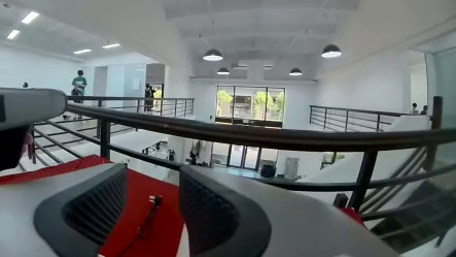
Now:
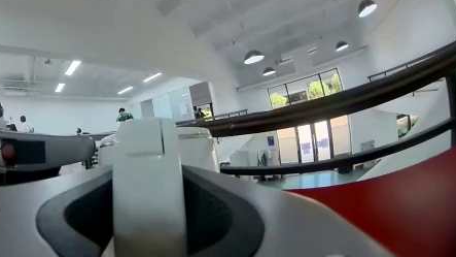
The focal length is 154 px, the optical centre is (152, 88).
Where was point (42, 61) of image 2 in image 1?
[1, 3]
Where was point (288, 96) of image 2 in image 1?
[234, 96]
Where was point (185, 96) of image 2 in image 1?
[141, 72]
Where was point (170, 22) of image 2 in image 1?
out of view
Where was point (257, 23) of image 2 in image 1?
[228, 25]
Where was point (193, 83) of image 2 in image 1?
[151, 61]
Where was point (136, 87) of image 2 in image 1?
[94, 51]
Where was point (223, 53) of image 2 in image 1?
[187, 42]
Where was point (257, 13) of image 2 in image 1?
[231, 17]
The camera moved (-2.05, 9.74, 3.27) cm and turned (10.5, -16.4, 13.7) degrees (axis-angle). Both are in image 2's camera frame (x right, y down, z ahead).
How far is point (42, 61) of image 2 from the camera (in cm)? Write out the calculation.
Match in image 1: (1, 3)
Lens distortion: too large to triangulate
Estimated depth ≈ 438.9 cm
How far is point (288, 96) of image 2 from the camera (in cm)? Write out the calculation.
Match in image 1: (234, 96)
Lens distortion: too large to triangulate
Estimated depth ≈ 502.4 cm
